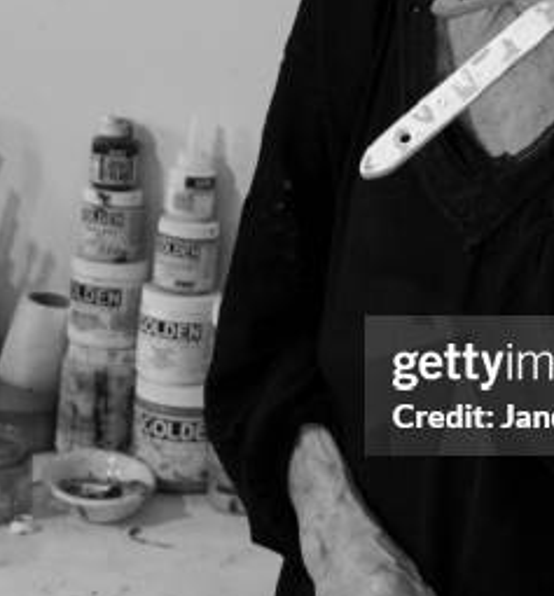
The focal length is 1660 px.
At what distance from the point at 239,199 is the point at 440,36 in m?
0.42

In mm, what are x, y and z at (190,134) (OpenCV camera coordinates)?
(-74, -139, 1408)

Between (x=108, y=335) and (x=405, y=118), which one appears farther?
(x=108, y=335)

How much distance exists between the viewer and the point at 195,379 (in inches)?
54.0

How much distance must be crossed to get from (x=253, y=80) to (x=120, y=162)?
5.2 inches

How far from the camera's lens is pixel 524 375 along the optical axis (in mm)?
898

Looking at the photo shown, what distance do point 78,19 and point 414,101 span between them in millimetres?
536

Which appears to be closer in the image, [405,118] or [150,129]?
[405,118]

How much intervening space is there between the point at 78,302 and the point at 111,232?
0.22ft

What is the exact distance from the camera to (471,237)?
3.08 feet

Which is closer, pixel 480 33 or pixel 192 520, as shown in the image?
pixel 480 33

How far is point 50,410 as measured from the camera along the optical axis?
1.47m

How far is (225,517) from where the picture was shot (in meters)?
1.36

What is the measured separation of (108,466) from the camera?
139 cm

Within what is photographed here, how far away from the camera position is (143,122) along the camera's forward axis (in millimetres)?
1429

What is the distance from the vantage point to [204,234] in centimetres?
137

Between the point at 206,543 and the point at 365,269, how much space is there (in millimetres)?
396

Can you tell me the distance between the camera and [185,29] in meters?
1.39

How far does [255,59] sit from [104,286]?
230mm

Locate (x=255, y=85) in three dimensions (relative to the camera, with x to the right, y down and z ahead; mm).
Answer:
(-17, -176, 1370)

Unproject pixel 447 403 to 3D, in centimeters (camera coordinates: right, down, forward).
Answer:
(10, 6, 96)
